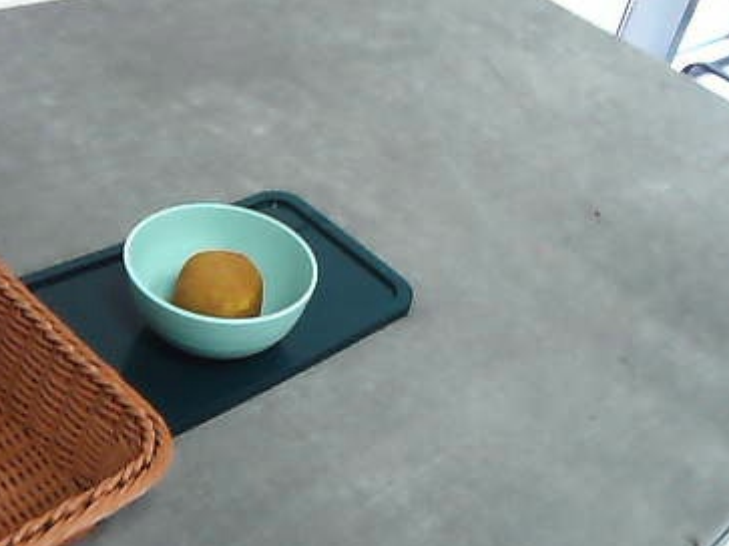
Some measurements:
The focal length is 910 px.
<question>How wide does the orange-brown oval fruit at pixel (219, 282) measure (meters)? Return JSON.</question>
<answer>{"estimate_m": 0.054}</answer>
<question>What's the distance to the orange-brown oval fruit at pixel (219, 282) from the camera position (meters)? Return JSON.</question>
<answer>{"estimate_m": 0.566}</answer>
